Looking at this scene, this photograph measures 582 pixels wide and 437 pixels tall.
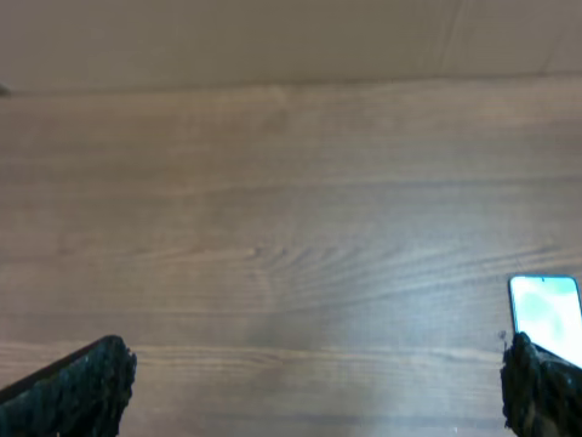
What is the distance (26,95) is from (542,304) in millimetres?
810

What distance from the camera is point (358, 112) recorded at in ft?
1.843

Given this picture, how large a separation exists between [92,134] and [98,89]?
81mm

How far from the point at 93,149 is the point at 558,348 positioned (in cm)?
67.0

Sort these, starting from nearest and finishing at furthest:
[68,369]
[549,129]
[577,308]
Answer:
[68,369] < [577,308] < [549,129]

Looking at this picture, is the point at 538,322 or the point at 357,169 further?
the point at 357,169

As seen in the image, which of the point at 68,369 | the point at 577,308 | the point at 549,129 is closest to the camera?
the point at 68,369

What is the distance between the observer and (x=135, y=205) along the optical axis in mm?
565

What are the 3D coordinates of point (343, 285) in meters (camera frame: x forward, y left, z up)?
(0.482, -0.066, -0.083)

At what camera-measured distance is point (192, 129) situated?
0.594 metres

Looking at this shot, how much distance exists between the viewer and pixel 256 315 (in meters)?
0.487

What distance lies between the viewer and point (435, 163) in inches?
20.38

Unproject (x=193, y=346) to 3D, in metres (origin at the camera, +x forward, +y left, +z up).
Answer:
(0.487, 0.117, -0.155)

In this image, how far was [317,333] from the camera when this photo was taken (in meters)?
0.468

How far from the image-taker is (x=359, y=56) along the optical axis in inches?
21.16

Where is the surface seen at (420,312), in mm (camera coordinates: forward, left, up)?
(457, -154, -112)

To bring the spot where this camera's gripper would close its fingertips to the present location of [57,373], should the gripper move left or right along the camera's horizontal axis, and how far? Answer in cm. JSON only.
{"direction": "left", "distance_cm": 5.0}

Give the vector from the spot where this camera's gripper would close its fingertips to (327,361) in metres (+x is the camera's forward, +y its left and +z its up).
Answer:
(0.361, -0.037, -0.132)

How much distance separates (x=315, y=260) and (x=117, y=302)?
10.25 inches

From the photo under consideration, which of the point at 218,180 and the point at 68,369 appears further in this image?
the point at 218,180

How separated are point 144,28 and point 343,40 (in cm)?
25.8

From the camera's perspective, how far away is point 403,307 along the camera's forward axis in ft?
1.518

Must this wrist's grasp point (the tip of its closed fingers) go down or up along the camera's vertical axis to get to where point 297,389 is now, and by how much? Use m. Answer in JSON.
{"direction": "down", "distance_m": 0.162}

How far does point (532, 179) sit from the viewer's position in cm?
48.9

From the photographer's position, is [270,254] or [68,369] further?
[270,254]

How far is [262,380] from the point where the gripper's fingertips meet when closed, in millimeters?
399

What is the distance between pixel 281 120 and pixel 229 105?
3.41 inches
